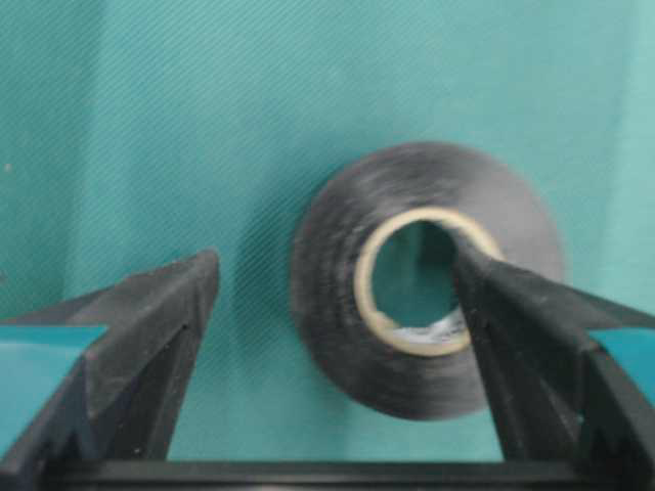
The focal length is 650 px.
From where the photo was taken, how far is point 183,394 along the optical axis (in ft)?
0.47

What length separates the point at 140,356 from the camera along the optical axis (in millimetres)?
118

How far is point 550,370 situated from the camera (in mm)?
104

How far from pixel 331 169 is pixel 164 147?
0.145ft

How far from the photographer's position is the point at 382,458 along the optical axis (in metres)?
0.18

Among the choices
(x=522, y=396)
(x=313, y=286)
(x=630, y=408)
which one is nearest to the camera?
(x=630, y=408)

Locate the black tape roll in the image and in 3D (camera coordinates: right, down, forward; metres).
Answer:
(338, 297), at (0.005, 0.014, 0.162)

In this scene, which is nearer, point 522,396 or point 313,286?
point 522,396

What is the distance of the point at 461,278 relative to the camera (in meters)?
0.15

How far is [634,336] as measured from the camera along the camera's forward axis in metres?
0.10

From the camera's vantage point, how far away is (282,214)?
175mm

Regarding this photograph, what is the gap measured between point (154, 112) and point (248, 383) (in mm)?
76

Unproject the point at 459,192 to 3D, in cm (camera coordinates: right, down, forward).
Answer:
(3.5, -1.2, 16.2)

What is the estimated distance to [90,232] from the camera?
0.17 metres

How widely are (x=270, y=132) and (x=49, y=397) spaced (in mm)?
100

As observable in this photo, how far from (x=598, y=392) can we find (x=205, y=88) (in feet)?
0.40

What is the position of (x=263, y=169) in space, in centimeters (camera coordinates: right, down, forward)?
(-1.4, -1.9, 17.4)
